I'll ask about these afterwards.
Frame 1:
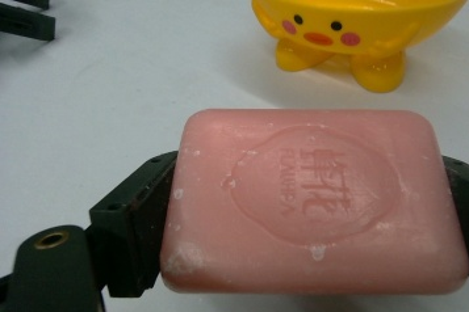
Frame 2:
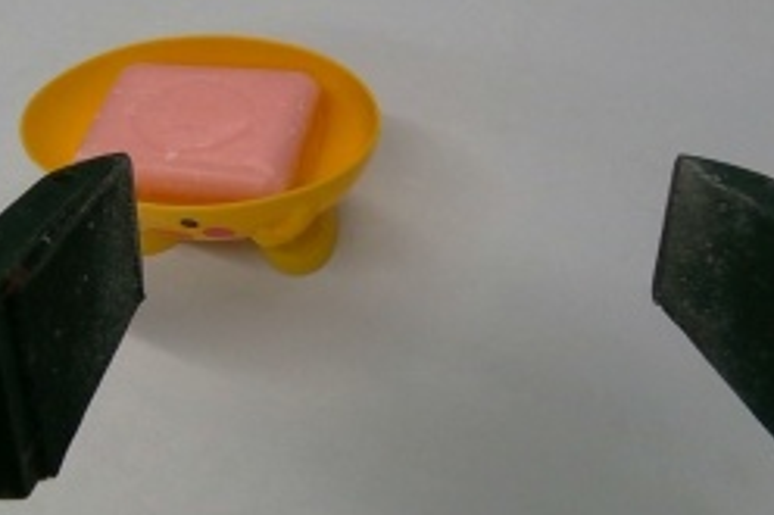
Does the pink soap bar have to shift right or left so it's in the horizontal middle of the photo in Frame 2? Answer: right
